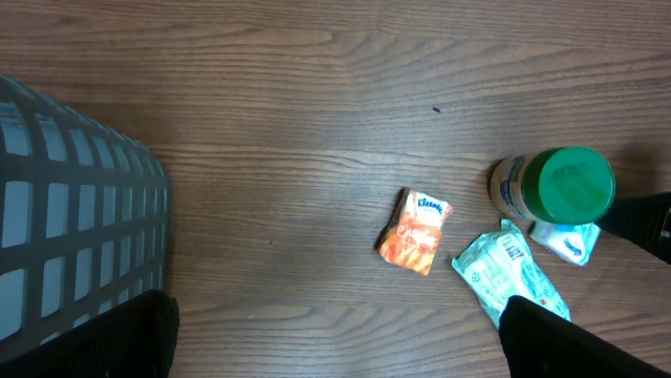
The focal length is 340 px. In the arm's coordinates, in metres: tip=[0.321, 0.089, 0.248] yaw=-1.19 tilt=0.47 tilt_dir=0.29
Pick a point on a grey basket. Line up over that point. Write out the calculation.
Grey basket: at (87, 188)
Where the gripper would land: (323, 226)
Offset right in the picture ≈ -0.137 m
Offset up in the picture ≈ 0.034 m
Picture right, in the arm's axes = (cos(yaw), sin(yaw)) = (cos(-1.19), sin(-1.19)) = (0.372, -0.928)
Picture up, in the arm's axes = (-sin(yaw), cos(yaw)) = (0.928, 0.372)
Move = offset right * picture right + offset up * picture up = -0.137 * (0.372, -0.928) + 0.034 * (0.928, 0.372) = (-0.019, 0.140) m
New position = tip + move = (0.321, 0.089) + (-0.019, 0.140) = (0.302, 0.229) m
Distance to move = sqrt((-0.019)^2 + 0.140^2) = 0.141 m
Lined up before moving (within 0.02 m)? 0.141 >= 0.02, so no
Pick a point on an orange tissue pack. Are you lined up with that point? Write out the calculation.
Orange tissue pack: at (411, 239)
Where the gripper would land: (323, 226)
Offset right in the picture ≈ 0.084 m
Offset up in the picture ≈ -0.010 m
Picture right, in the arm's axes = (cos(yaw), sin(yaw)) = (cos(-1.19), sin(-1.19)) = (0.372, -0.928)
Picture up, in the arm's axes = (-sin(yaw), cos(yaw)) = (0.928, 0.372)
Move = offset right * picture right + offset up * picture up = 0.084 * (0.372, -0.928) + (-0.010) * (0.928, 0.372) = (0.022, -0.082) m
New position = tip + move = (0.321, 0.089) + (0.022, -0.082) = (0.343, 0.007) m
Distance to move = sqrt(0.022^2 + (-0.082)^2) = 0.085 m
Lined up (within 0.02 m)? 0.085 >= 0.02, so no
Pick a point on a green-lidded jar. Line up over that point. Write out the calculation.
Green-lidded jar: at (553, 184)
Where the gripper would land: (323, 226)
Offset right in the picture ≈ 0.186 m
Offset up in the picture ≈ 0.043 m
Picture right, in the arm's axes = (cos(yaw), sin(yaw)) = (cos(-1.19), sin(-1.19)) = (0.372, -0.928)
Picture up, in the arm's axes = (-sin(yaw), cos(yaw)) = (0.928, 0.372)
Move = offset right * picture right + offset up * picture up = 0.186 * (0.372, -0.928) + 0.043 * (0.928, 0.372) = (0.109, -0.157) m
New position = tip + move = (0.321, 0.089) + (0.109, -0.157) = (0.430, -0.068) m
Distance to move = sqrt(0.109^2 + (-0.157)^2) = 0.191 m
Lined up before moving (within 0.02 m)? 0.191 >= 0.02, so no
